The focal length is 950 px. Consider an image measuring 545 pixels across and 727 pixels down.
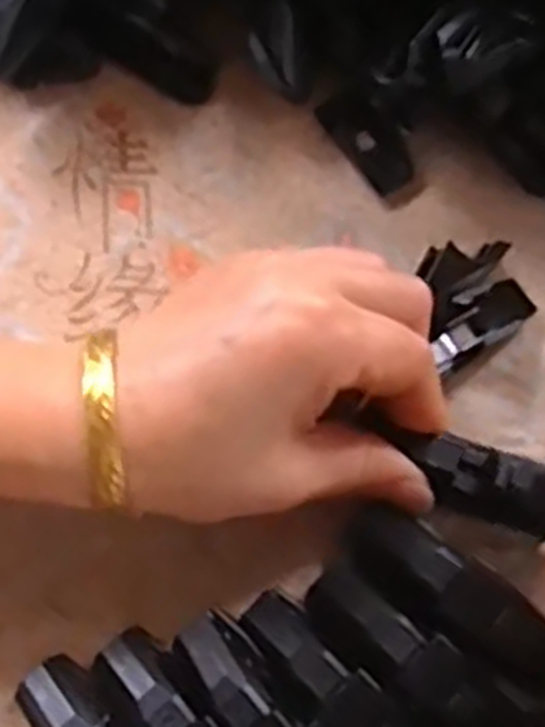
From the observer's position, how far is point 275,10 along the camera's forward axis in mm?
326

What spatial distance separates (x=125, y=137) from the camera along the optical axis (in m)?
0.341

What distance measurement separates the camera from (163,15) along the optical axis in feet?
1.175

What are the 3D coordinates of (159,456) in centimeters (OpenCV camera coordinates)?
(-3.0, 2.4, 24.6)

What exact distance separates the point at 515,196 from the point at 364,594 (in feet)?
0.479

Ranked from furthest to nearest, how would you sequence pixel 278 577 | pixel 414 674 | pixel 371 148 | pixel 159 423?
1. pixel 371 148
2. pixel 278 577
3. pixel 414 674
4. pixel 159 423

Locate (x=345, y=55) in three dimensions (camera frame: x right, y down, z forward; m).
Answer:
(0.025, -0.107, 0.334)

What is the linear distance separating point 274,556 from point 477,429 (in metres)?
0.078

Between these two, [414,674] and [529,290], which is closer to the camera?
[414,674]

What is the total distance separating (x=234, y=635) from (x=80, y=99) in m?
0.199

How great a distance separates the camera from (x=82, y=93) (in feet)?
1.142

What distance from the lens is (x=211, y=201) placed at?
0.336m

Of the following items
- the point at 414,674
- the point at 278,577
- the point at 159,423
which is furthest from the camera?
the point at 278,577

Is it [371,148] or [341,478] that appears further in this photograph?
[371,148]

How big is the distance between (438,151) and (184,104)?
0.305 feet

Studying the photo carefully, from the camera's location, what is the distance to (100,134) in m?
0.342

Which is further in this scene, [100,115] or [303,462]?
[100,115]

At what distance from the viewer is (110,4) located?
335 mm

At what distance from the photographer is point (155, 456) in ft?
0.807

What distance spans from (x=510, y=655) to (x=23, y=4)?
25.5cm

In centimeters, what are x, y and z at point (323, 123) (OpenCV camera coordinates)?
(1.8, -8.5, 34.1)

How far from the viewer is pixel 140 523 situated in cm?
30.3

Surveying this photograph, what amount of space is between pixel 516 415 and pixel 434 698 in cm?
9.5
